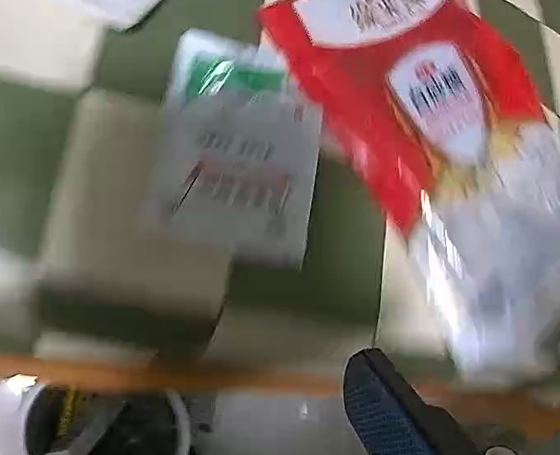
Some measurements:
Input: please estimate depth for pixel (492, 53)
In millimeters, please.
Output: The depth is 289mm.
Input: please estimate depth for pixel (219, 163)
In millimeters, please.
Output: The depth is 212mm.
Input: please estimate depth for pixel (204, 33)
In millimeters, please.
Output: The depth is 221mm.
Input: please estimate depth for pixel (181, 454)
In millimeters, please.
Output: The depth is 675mm.
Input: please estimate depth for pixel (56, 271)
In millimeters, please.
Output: The depth is 177mm.
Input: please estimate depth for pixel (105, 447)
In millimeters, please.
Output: The depth is 784mm.
